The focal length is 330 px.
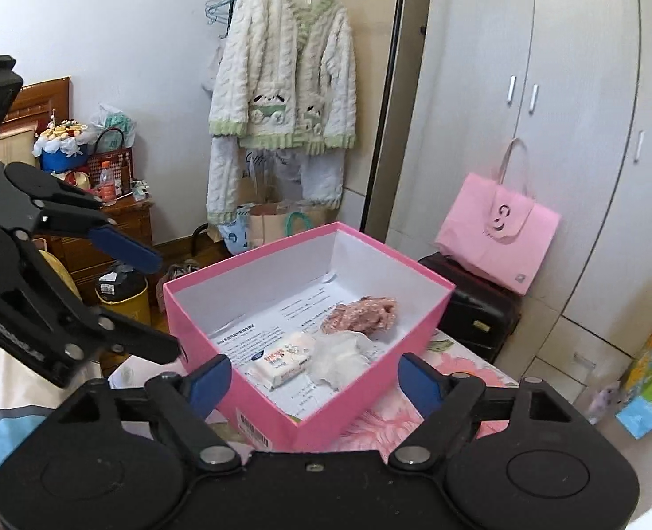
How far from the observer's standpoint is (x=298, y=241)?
45.2 cm

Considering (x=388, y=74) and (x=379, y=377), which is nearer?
(x=379, y=377)

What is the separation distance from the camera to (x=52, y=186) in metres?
0.157

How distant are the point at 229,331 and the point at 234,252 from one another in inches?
45.69

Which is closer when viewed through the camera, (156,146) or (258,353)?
(258,353)

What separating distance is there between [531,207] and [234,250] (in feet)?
4.078

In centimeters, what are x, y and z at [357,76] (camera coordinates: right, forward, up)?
(13.3, 117.6, 76.2)

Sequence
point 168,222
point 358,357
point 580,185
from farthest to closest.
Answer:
point 168,222 → point 580,185 → point 358,357

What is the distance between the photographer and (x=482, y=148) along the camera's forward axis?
2.951ft

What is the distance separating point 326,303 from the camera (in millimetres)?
503

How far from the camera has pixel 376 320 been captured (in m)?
0.414

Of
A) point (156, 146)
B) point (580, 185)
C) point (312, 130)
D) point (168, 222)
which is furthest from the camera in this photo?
point (168, 222)

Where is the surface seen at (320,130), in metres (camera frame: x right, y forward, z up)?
(-0.017, 1.182, 0.510)

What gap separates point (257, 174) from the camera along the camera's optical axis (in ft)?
5.472

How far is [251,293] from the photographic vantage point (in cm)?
42.6

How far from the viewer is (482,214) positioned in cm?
87.6

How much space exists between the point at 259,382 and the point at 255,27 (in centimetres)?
103.5

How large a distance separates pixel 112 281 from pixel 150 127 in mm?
757

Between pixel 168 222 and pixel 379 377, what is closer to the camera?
pixel 379 377

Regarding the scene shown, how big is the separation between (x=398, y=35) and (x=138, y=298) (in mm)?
1226

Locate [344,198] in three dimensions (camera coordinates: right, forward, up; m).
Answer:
(0.082, 1.458, 0.296)

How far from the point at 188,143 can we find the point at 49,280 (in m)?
1.599

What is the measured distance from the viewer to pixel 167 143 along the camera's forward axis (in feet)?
4.586
